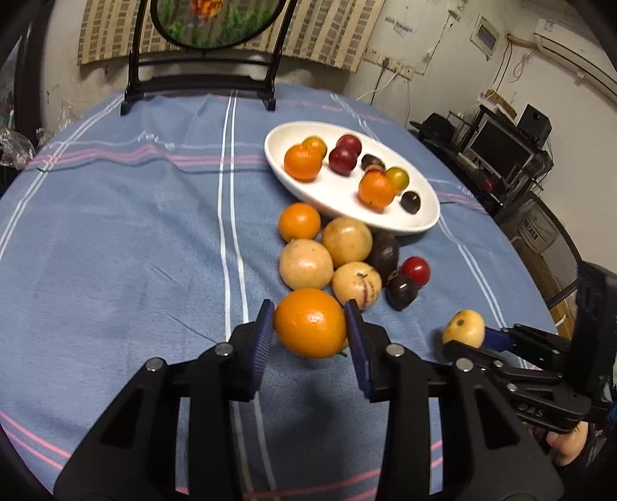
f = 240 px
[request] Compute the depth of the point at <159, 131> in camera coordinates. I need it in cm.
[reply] 29.2 cm
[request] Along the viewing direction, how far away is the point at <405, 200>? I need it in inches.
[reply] 11.8 in
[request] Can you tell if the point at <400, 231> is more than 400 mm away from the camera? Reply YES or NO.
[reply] NO
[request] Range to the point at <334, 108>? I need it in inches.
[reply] 21.7 in
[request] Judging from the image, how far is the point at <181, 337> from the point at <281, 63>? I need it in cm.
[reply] 123.2 cm
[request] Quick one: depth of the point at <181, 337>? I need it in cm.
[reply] 13.4 cm
